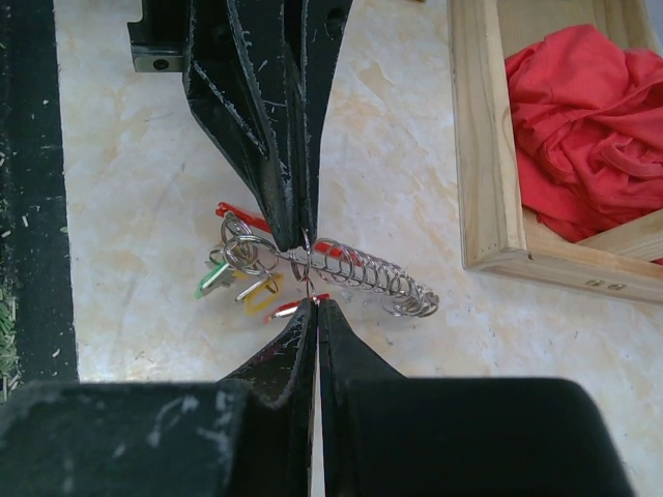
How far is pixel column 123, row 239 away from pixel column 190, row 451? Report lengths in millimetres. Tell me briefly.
Close to 246mm.
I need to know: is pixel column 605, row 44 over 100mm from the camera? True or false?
true
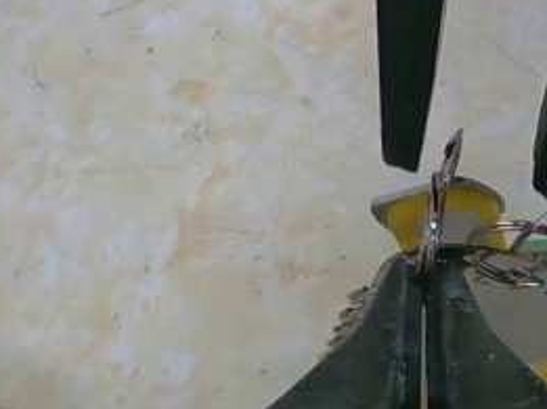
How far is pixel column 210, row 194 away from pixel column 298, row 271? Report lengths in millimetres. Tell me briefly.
Close to 58mm.
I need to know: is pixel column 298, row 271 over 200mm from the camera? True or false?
true
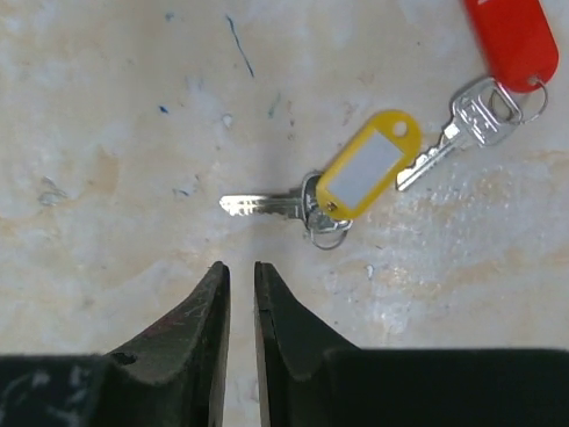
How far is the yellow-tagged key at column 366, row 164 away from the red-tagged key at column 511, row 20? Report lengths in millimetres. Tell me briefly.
Close to 70mm.
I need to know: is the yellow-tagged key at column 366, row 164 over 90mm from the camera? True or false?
true
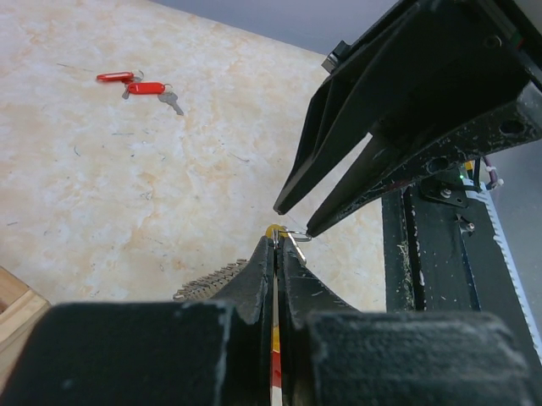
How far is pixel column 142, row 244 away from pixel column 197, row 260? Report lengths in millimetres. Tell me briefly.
Close to 54mm.
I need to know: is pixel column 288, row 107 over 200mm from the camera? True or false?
true
